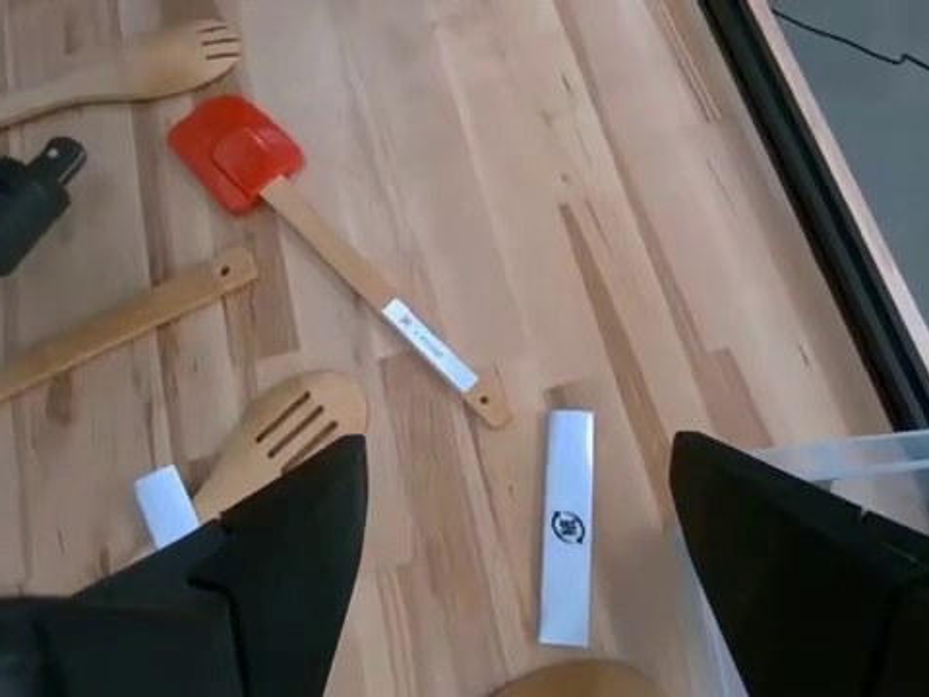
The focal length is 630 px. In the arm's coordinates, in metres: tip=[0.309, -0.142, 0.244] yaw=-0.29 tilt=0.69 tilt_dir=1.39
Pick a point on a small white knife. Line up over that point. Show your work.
Small white knife: pixel (564, 523)
Going straight down, the gripper lands at: (526, 528)
Error right in the image: about 0.021 m
Error up in the image: about 0.003 m
Image right, in the arm's axes = (cos(yaw), sin(yaw)) = (cos(-0.29), sin(-0.29)) = (0.958, -0.286)
Image up, in the arm's axes = (-sin(yaw), cos(yaw)) = (0.286, 0.958)
Move = error right * image right + error up * image up = 0.021 * (0.958, -0.286) + 0.003 * (0.286, 0.958) = (0.021, -0.003) m
Goal = tip + move = (0.309, -0.142) + (0.021, -0.003) = (0.330, -0.145) m
Length of the move = sqrt(0.021^2 + (-0.003)^2) = 0.021 m
Lined up before moving (within 0.02 m)? 0.021 >= 0.02, so no
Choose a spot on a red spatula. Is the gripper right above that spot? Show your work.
Red spatula: pixel (240, 150)
Going straight down, the gripper lands at: (526, 528)
Error right in the image: about -0.186 m
Error up in the image: about 0.243 m
Image right, in the arm's axes = (cos(yaw), sin(yaw)) = (cos(-0.29), sin(-0.29)) = (0.958, -0.286)
Image up, in the arm's axes = (-sin(yaw), cos(yaw)) = (0.286, 0.958)
Move = error right * image right + error up * image up = -0.186 * (0.958, -0.286) + 0.243 * (0.286, 0.958) = (-0.109, 0.286) m
Goal = tip + move = (0.309, -0.142) + (-0.109, 0.286) = (0.200, 0.144) m
Length of the move = sqrt((-0.109)^2 + 0.286^2) = 0.306 m
Lined up (within 0.02 m)? 0.306 >= 0.02, so no
